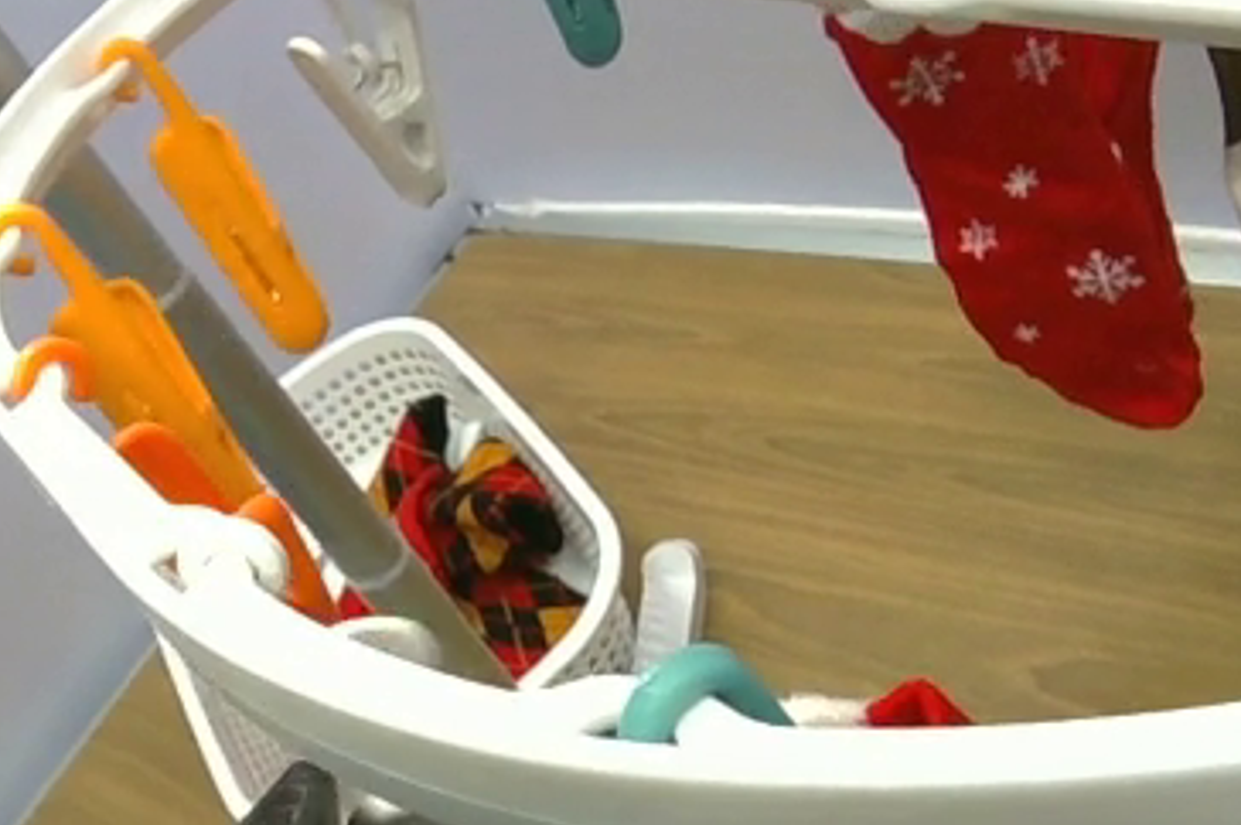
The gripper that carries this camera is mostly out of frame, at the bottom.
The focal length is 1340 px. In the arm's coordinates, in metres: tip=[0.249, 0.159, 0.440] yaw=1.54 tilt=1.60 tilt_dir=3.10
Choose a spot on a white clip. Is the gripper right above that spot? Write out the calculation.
White clip: pixel (376, 93)
Where the gripper would land: (411, 790)
Offset right in the image ≈ -0.030 m
Offset up in the image ≈ 0.228 m
Image right, in the arm's axes = (cos(yaw), sin(yaw)) = (cos(1.54), sin(1.54)) = (0.031, 1.000)
Image up, in the arm's axes = (-sin(yaw), cos(yaw)) = (-1.000, 0.031)
Move = offset right * image right + offset up * image up = -0.030 * (0.031, 1.000) + 0.228 * (-1.000, 0.031) = (-0.229, -0.023) m
Target = tip + move = (0.249, 0.159) + (-0.229, -0.023) = (0.020, 0.136) m
Length of the move = sqrt((-0.229)^2 + (-0.023)^2) = 0.230 m
Lined up (within 0.02 m)? 0.230 >= 0.02, so no
